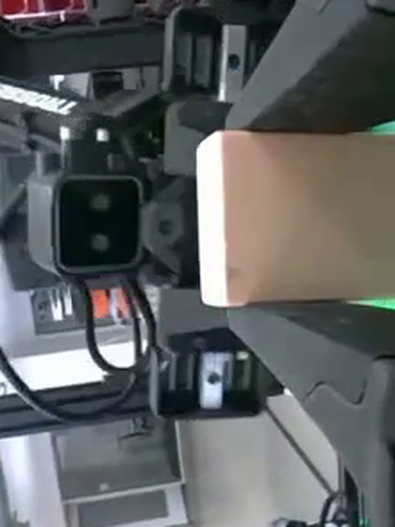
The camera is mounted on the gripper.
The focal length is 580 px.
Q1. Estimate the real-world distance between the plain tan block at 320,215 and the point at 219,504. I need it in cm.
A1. about 501.2 cm

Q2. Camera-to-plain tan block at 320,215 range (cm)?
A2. about 10.4 cm

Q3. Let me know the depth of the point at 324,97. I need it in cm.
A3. about 8.2 cm

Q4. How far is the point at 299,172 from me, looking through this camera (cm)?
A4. about 10.3 cm

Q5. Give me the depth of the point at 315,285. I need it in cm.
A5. about 10.3 cm

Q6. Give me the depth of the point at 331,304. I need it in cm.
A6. about 9.8 cm

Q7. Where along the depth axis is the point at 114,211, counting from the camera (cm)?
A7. about 26.6 cm

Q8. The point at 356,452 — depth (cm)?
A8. about 6.1 cm

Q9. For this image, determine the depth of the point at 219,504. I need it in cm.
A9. about 469.9 cm

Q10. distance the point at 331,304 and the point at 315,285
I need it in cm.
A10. about 0.6 cm

